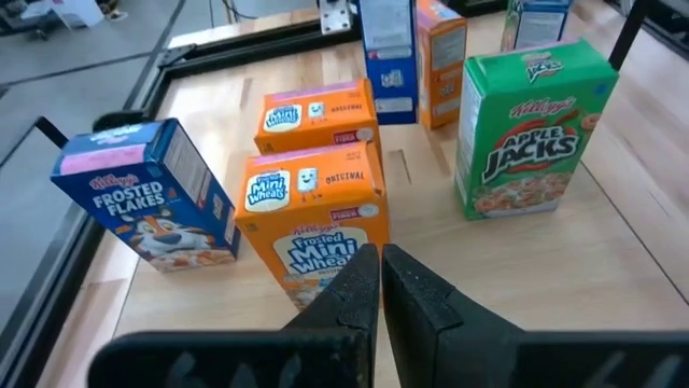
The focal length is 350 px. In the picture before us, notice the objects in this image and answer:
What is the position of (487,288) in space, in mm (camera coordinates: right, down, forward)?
(99, 64, 246)

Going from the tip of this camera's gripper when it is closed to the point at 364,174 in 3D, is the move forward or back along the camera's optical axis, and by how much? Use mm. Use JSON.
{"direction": "forward", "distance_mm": 54}

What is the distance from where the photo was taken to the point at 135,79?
2.500 m

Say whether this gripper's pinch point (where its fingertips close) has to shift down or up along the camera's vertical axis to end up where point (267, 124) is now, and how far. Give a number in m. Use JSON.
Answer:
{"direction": "up", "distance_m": 0.062}

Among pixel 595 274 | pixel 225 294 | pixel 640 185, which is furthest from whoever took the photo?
pixel 640 185

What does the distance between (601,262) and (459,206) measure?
4.16 inches

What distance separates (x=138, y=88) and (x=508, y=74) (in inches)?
109.08

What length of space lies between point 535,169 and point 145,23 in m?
3.791

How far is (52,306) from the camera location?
1.090 ft

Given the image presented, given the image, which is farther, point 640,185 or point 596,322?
point 640,185

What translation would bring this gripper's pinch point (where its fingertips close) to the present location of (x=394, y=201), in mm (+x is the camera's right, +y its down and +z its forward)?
(31, -16, 199)

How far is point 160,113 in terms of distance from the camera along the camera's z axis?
547 mm

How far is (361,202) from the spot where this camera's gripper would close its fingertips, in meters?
0.056

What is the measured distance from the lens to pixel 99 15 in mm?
3271

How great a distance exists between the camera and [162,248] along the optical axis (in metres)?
0.273

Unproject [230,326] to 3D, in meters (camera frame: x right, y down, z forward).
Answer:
(-0.087, 0.096, 0.259)

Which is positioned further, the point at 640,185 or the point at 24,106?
the point at 24,106

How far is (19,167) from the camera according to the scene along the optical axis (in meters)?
2.021

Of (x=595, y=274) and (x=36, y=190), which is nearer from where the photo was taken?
(x=595, y=274)

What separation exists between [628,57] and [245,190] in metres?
0.526

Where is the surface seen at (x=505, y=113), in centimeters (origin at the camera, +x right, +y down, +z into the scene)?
(9.3, -4.9, 20.4)

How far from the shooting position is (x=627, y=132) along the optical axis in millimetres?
369

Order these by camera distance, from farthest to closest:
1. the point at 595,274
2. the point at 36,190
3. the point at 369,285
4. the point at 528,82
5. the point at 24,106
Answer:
the point at 24,106
the point at 36,190
the point at 595,274
the point at 528,82
the point at 369,285

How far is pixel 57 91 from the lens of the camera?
254.7 cm

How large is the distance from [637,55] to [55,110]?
10.198 ft

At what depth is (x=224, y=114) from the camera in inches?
20.35

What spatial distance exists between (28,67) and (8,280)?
229.8 cm
